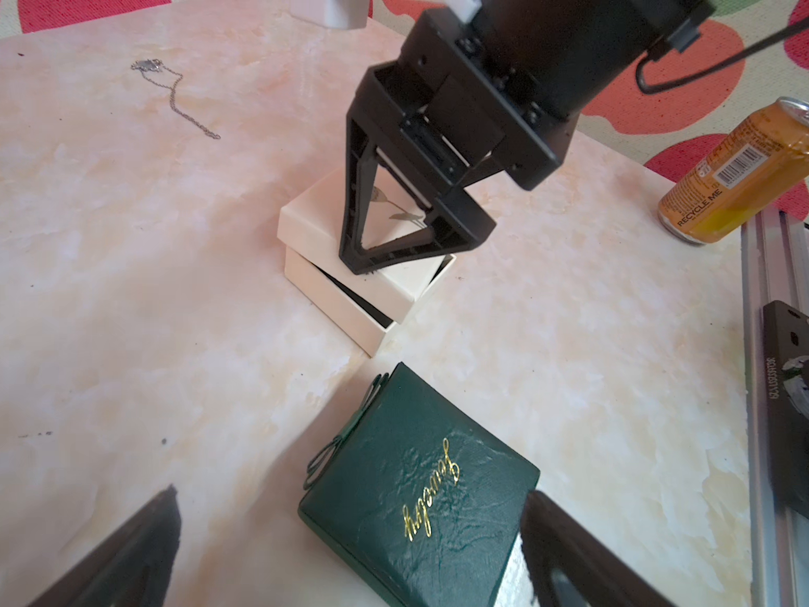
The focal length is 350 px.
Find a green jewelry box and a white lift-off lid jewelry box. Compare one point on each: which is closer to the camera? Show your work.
Green jewelry box: at (416, 485), depth ~ 15.8 cm
White lift-off lid jewelry box: at (367, 303), depth ~ 21.2 cm
Depths: 15.8 < 21.2
Answer: green jewelry box
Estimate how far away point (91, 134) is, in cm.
29.3
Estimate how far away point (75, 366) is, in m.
0.194
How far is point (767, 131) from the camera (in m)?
0.291
